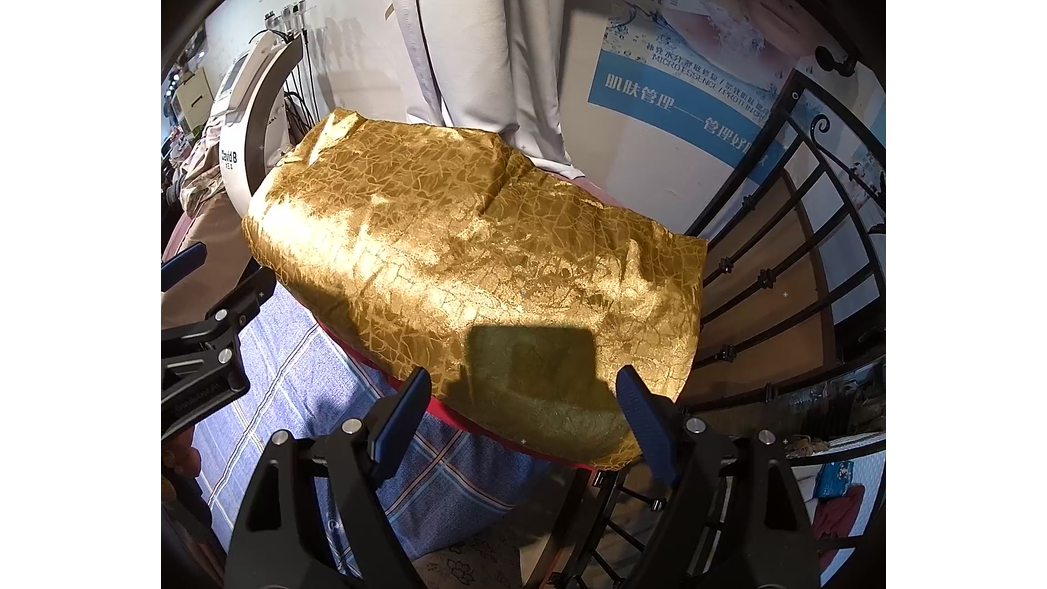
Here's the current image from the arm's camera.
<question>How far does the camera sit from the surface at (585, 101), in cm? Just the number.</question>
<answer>59.0</answer>
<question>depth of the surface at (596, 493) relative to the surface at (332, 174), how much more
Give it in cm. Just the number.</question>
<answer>51.2</answer>
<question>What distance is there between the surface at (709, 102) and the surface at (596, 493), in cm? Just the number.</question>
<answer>118.9</answer>
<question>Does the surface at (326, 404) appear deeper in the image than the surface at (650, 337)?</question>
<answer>Yes.</answer>
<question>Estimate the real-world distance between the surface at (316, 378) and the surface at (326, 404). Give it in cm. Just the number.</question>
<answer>5.3</answer>
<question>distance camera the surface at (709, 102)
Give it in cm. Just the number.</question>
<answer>43.9</answer>
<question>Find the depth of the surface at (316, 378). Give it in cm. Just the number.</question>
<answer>39.1</answer>
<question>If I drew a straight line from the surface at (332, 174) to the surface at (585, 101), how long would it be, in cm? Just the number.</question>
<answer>64.6</answer>
